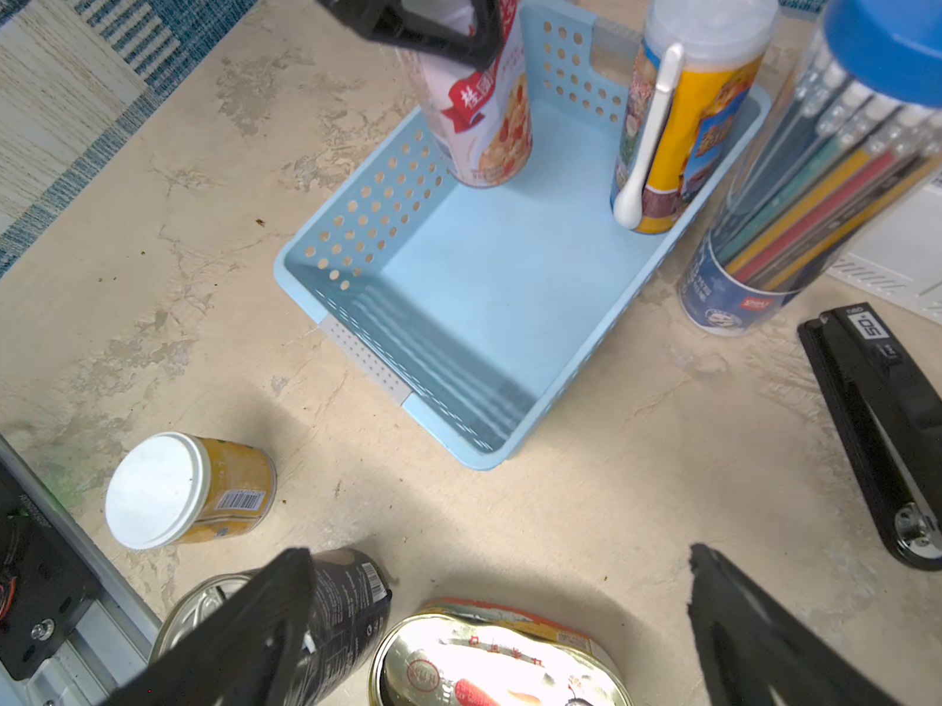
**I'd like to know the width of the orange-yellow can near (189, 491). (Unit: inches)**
I'd say 2.6 in.

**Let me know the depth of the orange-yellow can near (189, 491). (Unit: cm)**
Close to 24.8 cm.

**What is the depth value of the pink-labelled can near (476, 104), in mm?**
Estimated at 203 mm.

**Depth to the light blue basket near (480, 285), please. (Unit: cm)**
It's 34.6 cm away.

